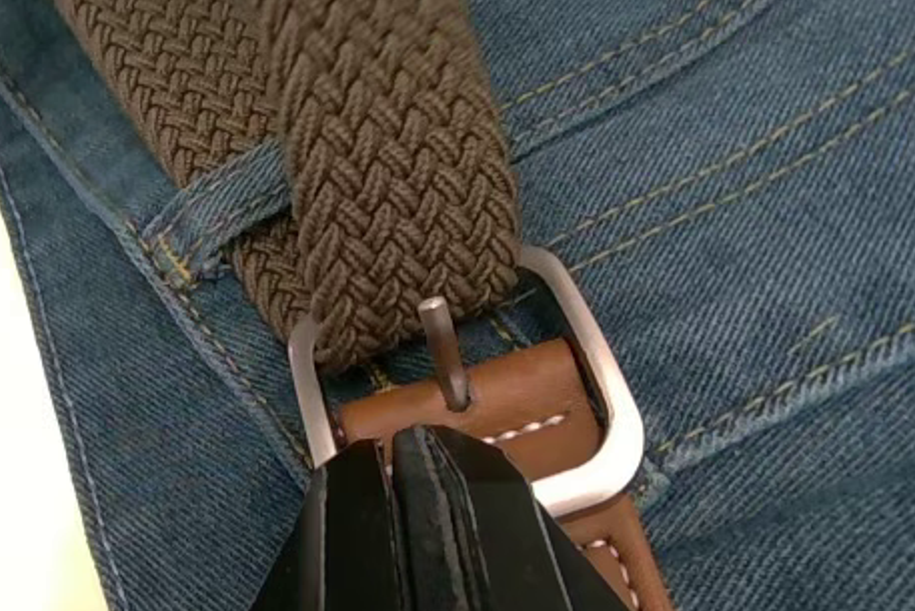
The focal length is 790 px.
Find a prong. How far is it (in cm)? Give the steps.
Location: (439, 331)
Edges: (430, 297), (460, 409)
Span in pixels = √((460 - 430)² + (409 - 297)²) = 116 px
Physical span ≈ 1.5 cm
Distance from the camera = focal length · physical span / span in pixels = 790 · 1.5 / 116 = 10.2 cm
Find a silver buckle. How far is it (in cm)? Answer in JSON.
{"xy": [595, 481], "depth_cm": 8.8}
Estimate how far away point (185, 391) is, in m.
0.120
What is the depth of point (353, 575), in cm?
6.5
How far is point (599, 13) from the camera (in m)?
0.135
